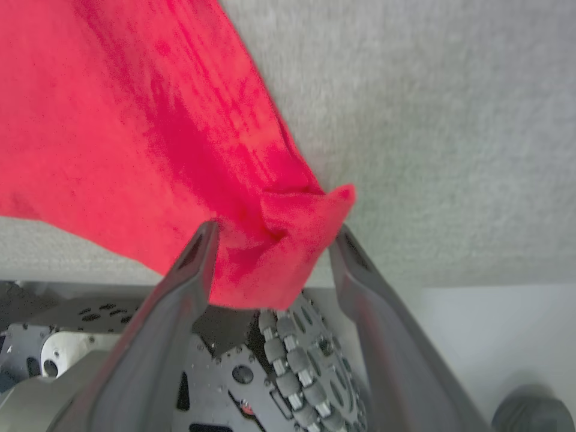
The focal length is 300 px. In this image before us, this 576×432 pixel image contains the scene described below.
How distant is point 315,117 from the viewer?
113mm

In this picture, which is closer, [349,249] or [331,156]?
[349,249]

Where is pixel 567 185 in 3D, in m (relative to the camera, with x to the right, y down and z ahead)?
(0.109, -0.012, 0.117)

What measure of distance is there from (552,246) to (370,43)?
0.114m

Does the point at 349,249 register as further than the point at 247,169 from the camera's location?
No

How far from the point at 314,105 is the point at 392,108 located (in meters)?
0.028

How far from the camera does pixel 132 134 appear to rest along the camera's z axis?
11.4 cm

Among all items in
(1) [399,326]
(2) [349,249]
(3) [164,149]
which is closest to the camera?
(1) [399,326]

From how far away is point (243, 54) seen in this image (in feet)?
0.344

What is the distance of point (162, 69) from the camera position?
106 mm

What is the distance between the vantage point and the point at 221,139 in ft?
0.373

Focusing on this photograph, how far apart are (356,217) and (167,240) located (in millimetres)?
85

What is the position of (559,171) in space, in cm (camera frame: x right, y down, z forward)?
(10.4, -1.7, 11.5)

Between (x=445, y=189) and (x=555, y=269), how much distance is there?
65 millimetres

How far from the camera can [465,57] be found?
0.100 m

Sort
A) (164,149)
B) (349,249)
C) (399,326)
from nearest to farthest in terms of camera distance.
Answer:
(399,326)
(349,249)
(164,149)

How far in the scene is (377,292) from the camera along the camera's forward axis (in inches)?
3.07

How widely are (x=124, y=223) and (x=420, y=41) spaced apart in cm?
14.1

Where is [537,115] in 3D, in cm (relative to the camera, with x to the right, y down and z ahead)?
(9.0, -3.6, 10.8)

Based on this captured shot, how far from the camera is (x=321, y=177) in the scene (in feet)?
0.404

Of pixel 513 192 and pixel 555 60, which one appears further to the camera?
pixel 513 192

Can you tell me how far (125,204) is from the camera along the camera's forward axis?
0.423 ft

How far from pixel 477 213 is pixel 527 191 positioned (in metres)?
0.019
